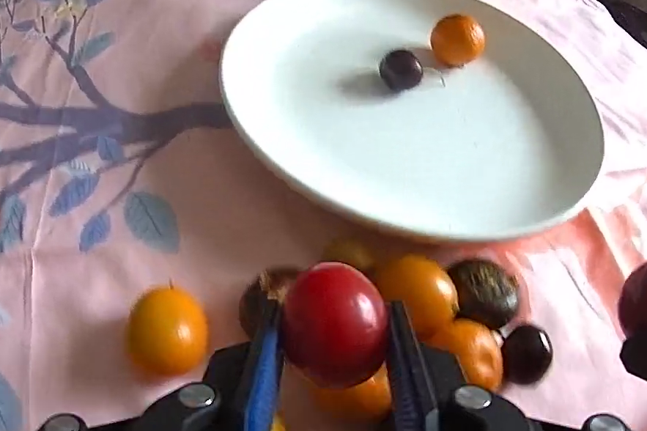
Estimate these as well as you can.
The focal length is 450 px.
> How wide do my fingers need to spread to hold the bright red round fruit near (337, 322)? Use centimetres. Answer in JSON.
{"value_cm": 2.5}
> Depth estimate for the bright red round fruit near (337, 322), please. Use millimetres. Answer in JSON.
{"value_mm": 103}
